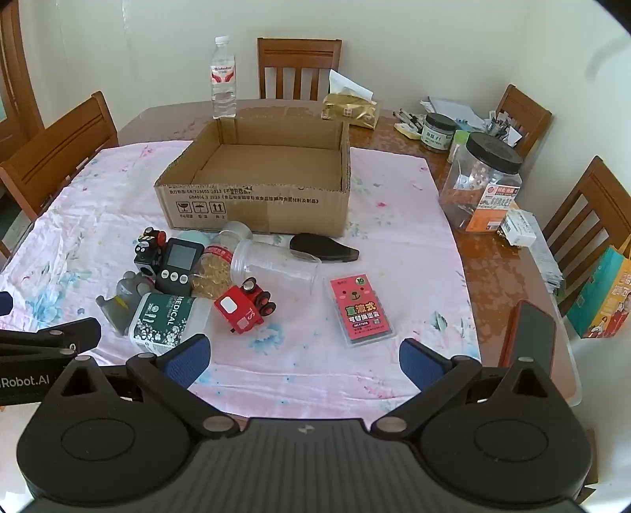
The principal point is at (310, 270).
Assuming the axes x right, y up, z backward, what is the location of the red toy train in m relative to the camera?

[-0.056, -0.032, -0.264]

